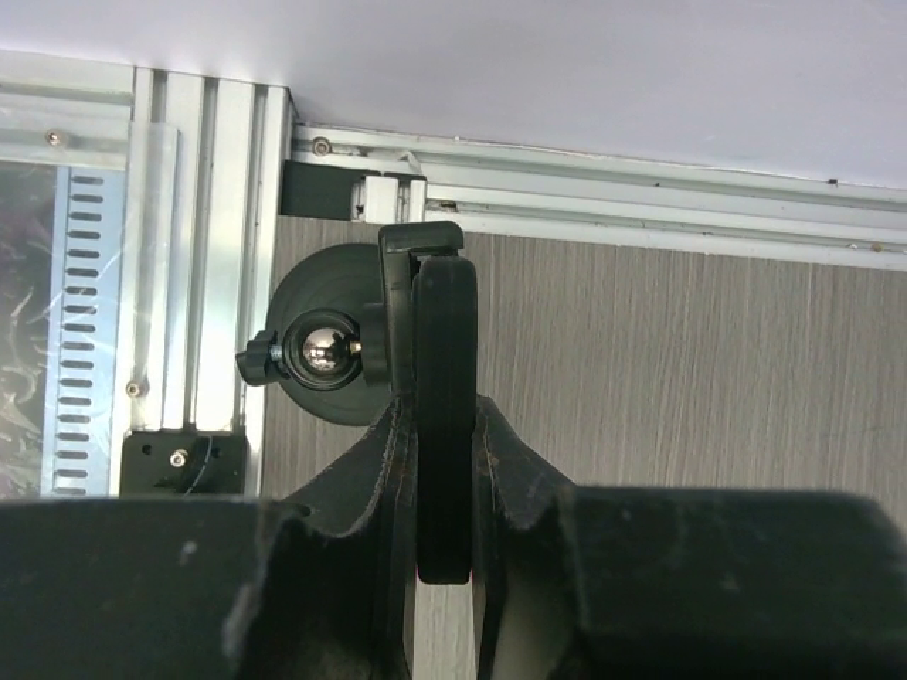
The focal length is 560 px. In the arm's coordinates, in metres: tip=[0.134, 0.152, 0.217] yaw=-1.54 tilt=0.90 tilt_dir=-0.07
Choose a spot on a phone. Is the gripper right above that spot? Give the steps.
Phone: at (442, 327)
Going straight down, the gripper lands at: (442, 411)
Error right in the picture ≈ -0.004 m
Error up in the picture ≈ 0.020 m
Picture right, in the arm's axes = (cos(yaw), sin(yaw)) = (cos(-1.54), sin(-1.54)) = (0.031, -1.000)
Picture up, in the arm's axes = (-sin(yaw), cos(yaw)) = (1.000, 0.031)
Move = error right · picture right + error up · picture up = -0.004 · (0.031, -1.000) + 0.020 · (1.000, 0.031) = (0.020, 0.005) m
Goal = tip + move = (0.134, 0.152) + (0.020, 0.005) = (0.154, 0.157) m
Distance to move = √(0.020² + 0.005²) = 0.021 m
Lined up (within 0.02 m)? 0.021 ≥ 0.02, so no
